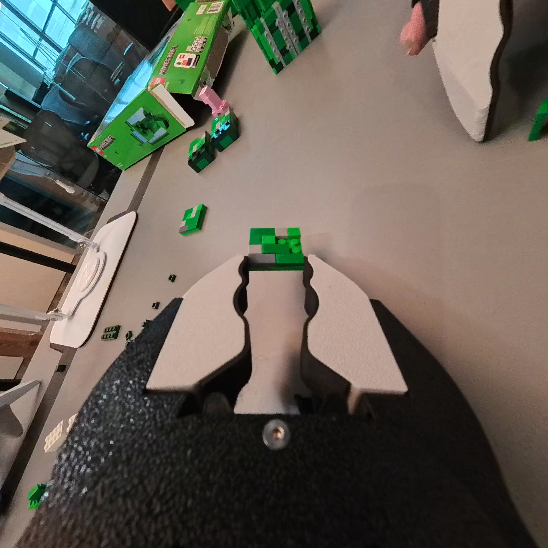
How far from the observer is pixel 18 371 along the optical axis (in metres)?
2.610

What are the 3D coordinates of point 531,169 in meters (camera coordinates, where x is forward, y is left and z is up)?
(0.109, -0.122, 0.050)

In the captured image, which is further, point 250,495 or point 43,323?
point 43,323

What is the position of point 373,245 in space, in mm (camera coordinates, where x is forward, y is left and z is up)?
(140, -60, 17)

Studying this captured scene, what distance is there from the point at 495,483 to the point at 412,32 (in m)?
0.188

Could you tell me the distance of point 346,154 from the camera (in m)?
0.179

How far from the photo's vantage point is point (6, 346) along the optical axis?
1662 mm

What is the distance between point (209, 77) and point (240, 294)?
0.421 m

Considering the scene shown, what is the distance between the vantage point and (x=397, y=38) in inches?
7.65

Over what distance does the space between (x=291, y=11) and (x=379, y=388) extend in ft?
1.203

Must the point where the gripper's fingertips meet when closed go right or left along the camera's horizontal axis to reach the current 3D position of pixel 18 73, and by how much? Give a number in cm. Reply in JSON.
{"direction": "left", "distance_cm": 458.6}

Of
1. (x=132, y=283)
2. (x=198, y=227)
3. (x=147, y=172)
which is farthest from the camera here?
(x=147, y=172)

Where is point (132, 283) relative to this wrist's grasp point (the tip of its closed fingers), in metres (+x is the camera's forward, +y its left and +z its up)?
(0.160, 0.188, -0.021)

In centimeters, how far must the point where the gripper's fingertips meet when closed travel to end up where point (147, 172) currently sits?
43.3

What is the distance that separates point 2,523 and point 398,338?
0.471 meters

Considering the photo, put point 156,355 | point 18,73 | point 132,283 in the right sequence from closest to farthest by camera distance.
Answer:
point 156,355, point 132,283, point 18,73

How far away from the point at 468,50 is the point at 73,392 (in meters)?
0.452

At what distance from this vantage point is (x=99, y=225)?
1.642 ft

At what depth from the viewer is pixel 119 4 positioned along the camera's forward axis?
0.945m

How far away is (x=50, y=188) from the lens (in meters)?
2.920

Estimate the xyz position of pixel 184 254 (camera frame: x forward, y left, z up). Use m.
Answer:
(0.258, 0.100, 0.022)

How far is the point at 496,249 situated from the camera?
0.106m

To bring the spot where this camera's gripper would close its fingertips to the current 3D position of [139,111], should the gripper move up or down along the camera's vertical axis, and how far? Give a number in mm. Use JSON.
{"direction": "up", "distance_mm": 261}

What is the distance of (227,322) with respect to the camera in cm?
8.2

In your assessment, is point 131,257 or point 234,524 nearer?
point 234,524

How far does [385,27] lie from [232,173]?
192 mm

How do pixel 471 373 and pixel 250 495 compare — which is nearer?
pixel 250 495
